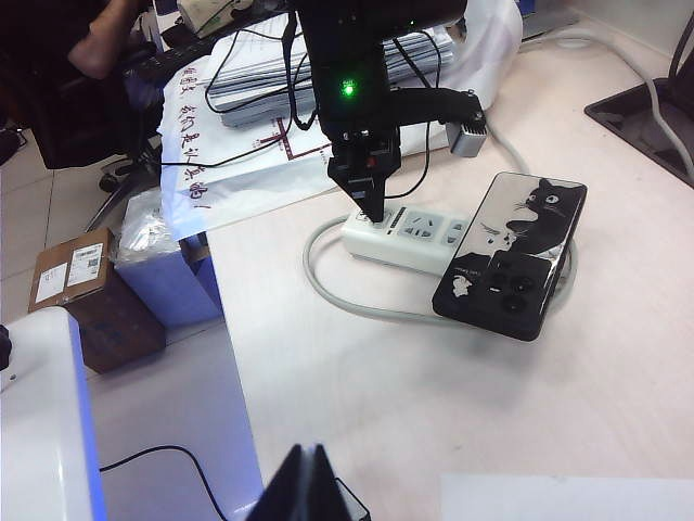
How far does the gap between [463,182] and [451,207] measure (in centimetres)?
4.1

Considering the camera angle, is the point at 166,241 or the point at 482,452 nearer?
the point at 482,452

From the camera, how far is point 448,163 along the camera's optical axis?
1.841ft

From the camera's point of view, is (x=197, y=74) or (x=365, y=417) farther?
(x=197, y=74)

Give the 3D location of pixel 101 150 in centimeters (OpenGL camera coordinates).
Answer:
(-85.9, 37.0, -169.0)

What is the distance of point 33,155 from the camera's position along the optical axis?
108.61 inches

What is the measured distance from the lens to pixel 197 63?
2.628 feet

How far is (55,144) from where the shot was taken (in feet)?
5.316

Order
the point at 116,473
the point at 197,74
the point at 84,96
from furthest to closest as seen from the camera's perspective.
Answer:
the point at 84,96 > the point at 116,473 > the point at 197,74

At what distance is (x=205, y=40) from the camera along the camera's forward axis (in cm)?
86.8

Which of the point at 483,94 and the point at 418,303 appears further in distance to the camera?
the point at 483,94

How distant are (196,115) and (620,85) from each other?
55.2 centimetres

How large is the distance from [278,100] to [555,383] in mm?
465

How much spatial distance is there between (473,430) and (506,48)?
440mm

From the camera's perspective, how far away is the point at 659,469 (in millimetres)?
316

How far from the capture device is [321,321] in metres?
0.447

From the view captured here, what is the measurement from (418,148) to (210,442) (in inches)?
41.79

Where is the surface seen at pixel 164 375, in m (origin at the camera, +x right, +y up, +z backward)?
(-0.565, -0.347, -1.480)

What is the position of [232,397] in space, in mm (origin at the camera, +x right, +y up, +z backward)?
(-337, -388, -1381)

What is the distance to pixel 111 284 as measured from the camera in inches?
52.69

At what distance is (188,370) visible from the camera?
1.475 metres

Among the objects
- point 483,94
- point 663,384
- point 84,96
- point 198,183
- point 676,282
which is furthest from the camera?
point 84,96

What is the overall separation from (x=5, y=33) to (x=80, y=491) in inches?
54.33
